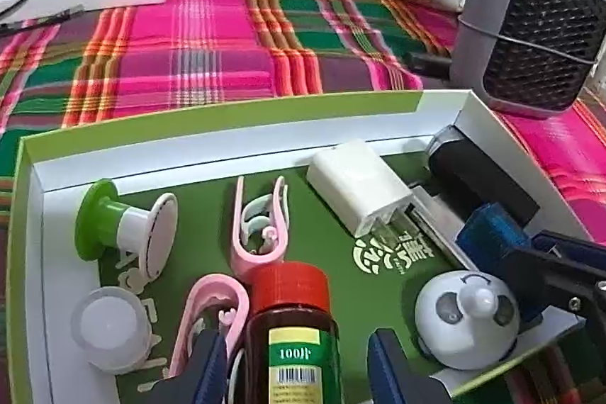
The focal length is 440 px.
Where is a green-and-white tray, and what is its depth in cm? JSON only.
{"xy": [194, 154], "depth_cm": 20.1}
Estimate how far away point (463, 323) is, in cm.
15.7
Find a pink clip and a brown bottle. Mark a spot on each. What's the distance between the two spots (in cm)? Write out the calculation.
Pink clip: pixel (265, 215), depth ≈ 18.3 cm
Brown bottle: pixel (293, 378), depth ≈ 11.9 cm
Gap across the image ≈ 4.9 cm
Depth gap = 18.3 - 11.9 = 6.4 cm
Straight-line distance = √(gap across the image² + depth gap²) = √(4.9² + 6.4²) = 8.1 cm
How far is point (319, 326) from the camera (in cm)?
13.2
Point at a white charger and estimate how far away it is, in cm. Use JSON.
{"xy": [359, 186], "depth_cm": 18.8}
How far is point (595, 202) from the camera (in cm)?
24.8
